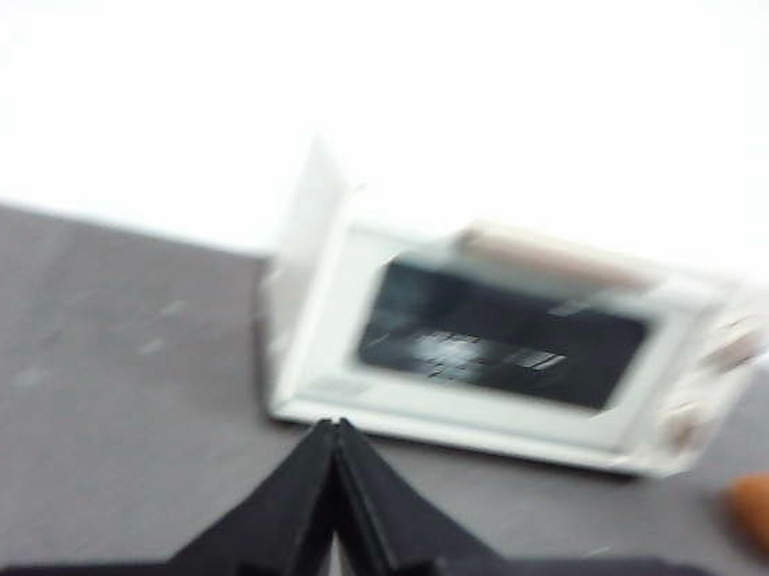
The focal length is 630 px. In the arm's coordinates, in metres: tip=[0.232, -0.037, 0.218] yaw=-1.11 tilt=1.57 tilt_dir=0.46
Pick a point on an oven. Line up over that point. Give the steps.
Oven: pixel (504, 346)
Where the gripper would land: below the picture
Gap right in the picture: about 0.151 m
Gap up in the picture: about 0.315 m
Picture right, in the arm's axes = (cos(yaw), sin(yaw)) = (cos(-1.11), sin(-1.11)) = (0.445, -0.896)
Picture up, in the arm's axes = (-sin(yaw), cos(yaw)) = (0.896, 0.445)
Move = gap right * picture right + gap up * picture up = 0.151 * (0.445, -0.896) + 0.315 * (0.896, 0.445) = (0.349, 0.005) m
New position = tip + move = (0.232, -0.037) + (0.349, 0.005) = (0.581, -0.032) m
Distance to move = sqrt(0.349^2 + 0.005^2) = 0.349 m
Lined up before moving (within 0.02 m)? 0.349 >= 0.02, so no
